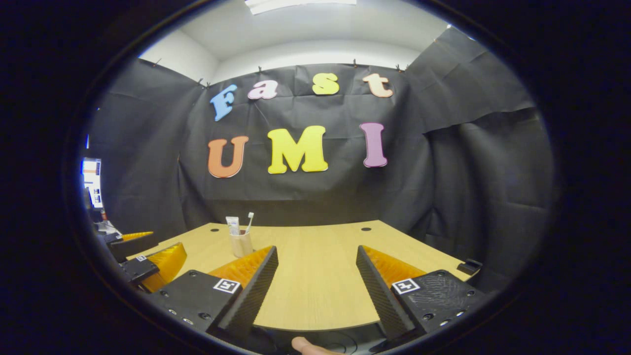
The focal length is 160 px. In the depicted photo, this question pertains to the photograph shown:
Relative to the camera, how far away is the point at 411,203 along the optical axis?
2.745 ft

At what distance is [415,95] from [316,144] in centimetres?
88.7

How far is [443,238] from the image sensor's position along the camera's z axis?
2.258 feet

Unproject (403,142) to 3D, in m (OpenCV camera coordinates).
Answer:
(0.545, -0.280, 0.861)

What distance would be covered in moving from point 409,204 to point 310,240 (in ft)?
2.099

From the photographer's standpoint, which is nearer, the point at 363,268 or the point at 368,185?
the point at 363,268

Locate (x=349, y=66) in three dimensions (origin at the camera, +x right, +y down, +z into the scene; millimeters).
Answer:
(265, -1082, 943)

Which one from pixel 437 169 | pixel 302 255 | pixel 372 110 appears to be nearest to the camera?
pixel 302 255

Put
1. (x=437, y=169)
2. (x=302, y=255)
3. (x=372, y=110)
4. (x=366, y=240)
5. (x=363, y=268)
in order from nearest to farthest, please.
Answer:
(x=363, y=268)
(x=302, y=255)
(x=366, y=240)
(x=437, y=169)
(x=372, y=110)

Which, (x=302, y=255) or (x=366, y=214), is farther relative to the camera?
(x=366, y=214)

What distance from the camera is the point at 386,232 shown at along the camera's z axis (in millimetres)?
675

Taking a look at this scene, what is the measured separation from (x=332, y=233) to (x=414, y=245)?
40.1 centimetres

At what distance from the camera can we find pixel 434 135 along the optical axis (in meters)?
0.786

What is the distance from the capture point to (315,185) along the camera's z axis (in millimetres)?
891

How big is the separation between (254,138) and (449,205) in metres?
1.300

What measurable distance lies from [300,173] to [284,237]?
415 mm

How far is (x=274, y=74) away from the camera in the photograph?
942 millimetres

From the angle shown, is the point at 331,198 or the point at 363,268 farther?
the point at 331,198

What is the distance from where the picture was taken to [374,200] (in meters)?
0.878

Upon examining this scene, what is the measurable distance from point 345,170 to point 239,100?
960 mm

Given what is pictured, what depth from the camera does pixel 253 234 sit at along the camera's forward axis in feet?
2.398

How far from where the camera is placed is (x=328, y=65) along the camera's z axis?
94.5 cm

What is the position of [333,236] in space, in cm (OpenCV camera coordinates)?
(7.9, 29.3, 69.7)
